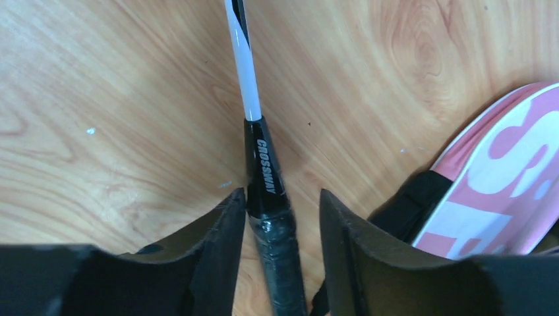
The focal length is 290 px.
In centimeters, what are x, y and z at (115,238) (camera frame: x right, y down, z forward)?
(-8.2, 3.8, 13.7)

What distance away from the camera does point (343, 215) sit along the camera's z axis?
0.345 ft

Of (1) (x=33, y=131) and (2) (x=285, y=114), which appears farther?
(2) (x=285, y=114)

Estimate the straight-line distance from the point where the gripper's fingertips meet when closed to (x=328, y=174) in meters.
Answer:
0.042

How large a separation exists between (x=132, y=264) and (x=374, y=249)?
5.9 cm

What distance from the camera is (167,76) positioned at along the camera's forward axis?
116 millimetres

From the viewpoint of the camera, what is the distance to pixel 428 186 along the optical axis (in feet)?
0.677

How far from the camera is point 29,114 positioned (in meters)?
0.102

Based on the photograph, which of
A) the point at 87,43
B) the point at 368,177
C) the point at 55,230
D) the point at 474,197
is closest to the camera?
the point at 87,43

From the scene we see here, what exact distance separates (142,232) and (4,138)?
66 mm

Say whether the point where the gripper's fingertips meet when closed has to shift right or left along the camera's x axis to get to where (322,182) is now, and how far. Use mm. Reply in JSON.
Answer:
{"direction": "right", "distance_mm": 25}

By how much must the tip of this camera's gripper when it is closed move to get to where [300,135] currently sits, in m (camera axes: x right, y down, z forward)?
(0.010, -0.031, 0.008)

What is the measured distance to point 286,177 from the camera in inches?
6.52

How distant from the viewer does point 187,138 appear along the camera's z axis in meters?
0.131

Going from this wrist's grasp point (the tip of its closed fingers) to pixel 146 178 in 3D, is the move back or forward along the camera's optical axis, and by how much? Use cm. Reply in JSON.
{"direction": "back", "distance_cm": 1.9}

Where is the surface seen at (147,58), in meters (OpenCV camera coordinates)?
(-0.053, -0.040, 0.110)

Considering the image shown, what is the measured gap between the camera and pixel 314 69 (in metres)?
0.143

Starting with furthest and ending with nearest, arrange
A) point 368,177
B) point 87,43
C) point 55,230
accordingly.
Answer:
point 368,177 → point 55,230 → point 87,43

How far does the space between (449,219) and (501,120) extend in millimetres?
80

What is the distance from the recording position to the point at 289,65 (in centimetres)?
13.6

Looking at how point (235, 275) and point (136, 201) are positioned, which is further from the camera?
point (136, 201)

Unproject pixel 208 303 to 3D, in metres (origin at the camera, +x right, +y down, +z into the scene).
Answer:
(-0.019, 0.035, 0.069)

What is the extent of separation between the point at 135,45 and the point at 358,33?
4.10 inches

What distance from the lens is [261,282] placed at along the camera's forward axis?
0.197m

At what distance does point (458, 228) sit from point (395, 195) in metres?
0.059

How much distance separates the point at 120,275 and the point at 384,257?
55mm

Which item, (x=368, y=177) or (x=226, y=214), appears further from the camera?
(x=368, y=177)
